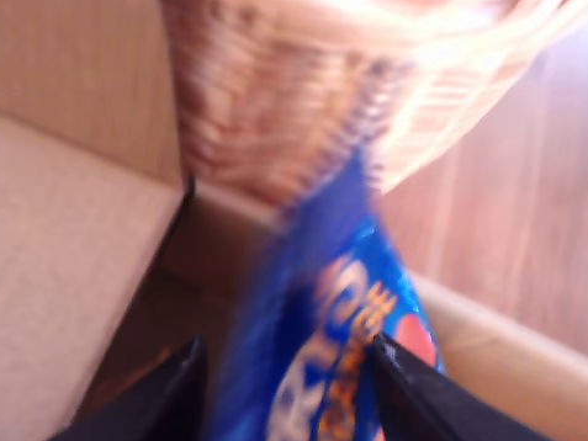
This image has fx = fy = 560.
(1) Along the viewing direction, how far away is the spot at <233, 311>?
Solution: It's 0.19 metres away.
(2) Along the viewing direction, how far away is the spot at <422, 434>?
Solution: It's 0.10 metres away.
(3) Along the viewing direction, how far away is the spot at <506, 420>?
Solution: It's 0.09 metres away.
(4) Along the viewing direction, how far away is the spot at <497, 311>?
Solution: It's 0.24 metres away.
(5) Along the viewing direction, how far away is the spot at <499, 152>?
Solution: It's 0.27 metres away.
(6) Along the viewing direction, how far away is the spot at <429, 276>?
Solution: It's 0.23 metres away.
